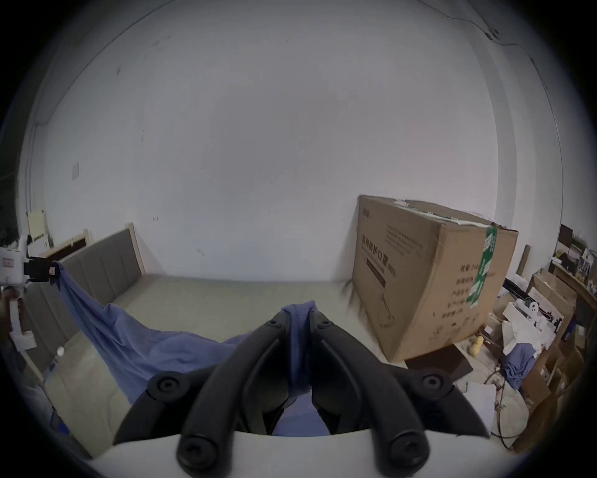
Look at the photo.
### How far does point (x=219, y=182) lie from the point of view of this shot?
approximately 0.867 m

### How far does point (x=332, y=174) lie from the point of view of this shot?
approximately 0.859 m

### How far does point (x=225, y=105) lie from the point of view of this shot?
approximately 0.728 m

### How far does point (x=193, y=262) lie from the point of view of this shot?
approximately 1.015 m

### How far does point (x=217, y=272) lie from the point of view of this shot?
approximately 1.033 m

